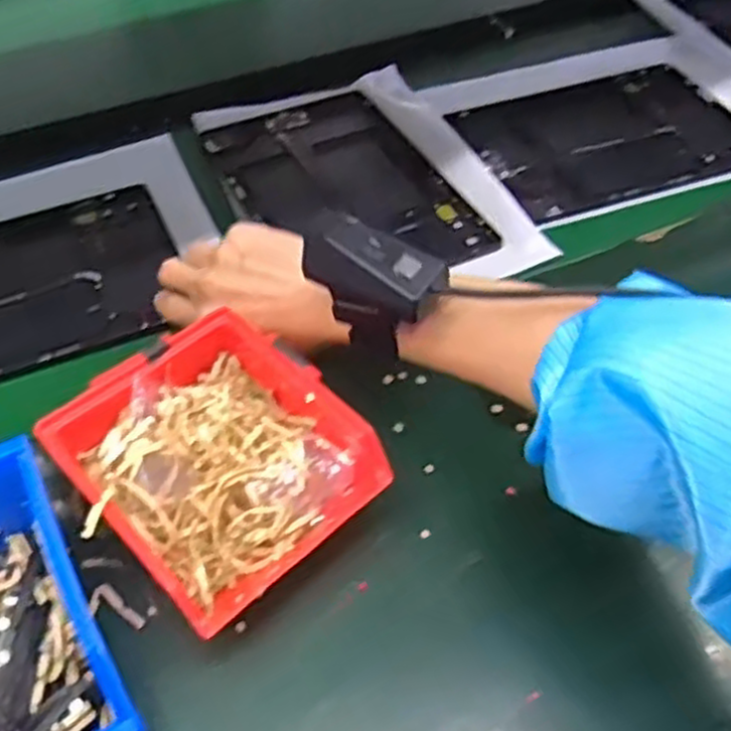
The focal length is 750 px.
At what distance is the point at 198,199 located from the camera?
1.924 feet

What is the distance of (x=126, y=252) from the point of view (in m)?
0.546

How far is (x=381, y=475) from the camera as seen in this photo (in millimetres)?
379

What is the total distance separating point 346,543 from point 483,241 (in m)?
0.264

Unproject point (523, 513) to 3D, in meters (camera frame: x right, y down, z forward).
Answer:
(0.086, 0.081, 0.414)

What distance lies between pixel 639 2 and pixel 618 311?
1.912 ft

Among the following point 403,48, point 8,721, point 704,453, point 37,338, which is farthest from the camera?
point 403,48

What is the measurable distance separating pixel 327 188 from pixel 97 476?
322mm

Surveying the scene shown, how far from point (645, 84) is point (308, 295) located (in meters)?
0.450

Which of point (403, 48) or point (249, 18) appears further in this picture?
point (249, 18)

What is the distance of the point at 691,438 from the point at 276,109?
51.1 centimetres

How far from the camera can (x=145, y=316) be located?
506 millimetres

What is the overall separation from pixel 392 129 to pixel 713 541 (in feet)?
1.555

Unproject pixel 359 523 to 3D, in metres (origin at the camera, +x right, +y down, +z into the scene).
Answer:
(-0.004, 0.086, 0.407)

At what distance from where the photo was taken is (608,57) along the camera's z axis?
2.477 feet

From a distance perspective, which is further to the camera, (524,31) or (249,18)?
(249,18)

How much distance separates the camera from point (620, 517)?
327 millimetres

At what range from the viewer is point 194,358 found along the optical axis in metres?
0.409

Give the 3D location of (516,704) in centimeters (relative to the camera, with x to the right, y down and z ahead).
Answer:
(7.0, 15.8, 34.8)

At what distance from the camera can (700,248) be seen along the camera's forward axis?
1.840 ft

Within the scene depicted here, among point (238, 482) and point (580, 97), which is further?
point (580, 97)

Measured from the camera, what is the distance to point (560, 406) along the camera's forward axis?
295mm

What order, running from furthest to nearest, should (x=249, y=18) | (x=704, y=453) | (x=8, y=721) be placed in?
(x=249, y=18)
(x=8, y=721)
(x=704, y=453)
